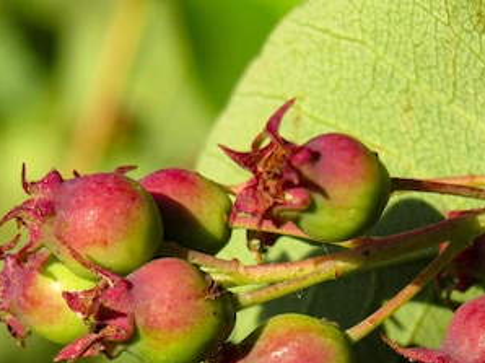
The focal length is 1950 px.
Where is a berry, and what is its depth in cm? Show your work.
Position in the image: (153, 316)
Edges: (57, 355), (235, 310)
Size in the image = sqrt((235 - 57)^2 + (355 - 310)^2) = 184 px
Physical size ≈ 1.1 cm
Depth = focal length * physical size / size in the image = 1950 * 1.1 / 184 = 11.7 cm
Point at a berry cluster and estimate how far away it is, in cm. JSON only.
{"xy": [331, 199], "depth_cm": 12.3}
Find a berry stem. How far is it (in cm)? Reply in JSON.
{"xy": [365, 256], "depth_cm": 12.9}
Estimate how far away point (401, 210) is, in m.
0.147
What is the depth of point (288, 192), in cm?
12.4
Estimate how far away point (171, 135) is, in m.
0.282
